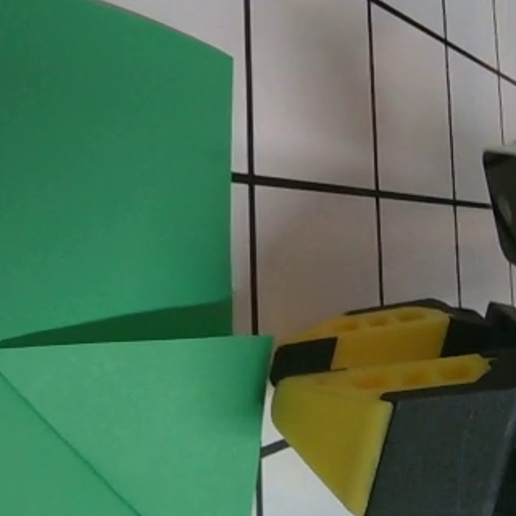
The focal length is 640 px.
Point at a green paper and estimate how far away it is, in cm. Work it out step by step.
Pixel: (105, 108)
Edges: (102, 317), (104, 5)
Size in pixels = sqrt((104 - 102)**2 + (317 - 5)**2) = 312 px
Actual size ~ 9.3 cm
Distance from the camera = focal length * actual size / size in pixels = 640 * 9.3 / 312 = 19.1 cm
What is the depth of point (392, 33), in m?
0.34
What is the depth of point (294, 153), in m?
0.26
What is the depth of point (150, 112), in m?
0.20
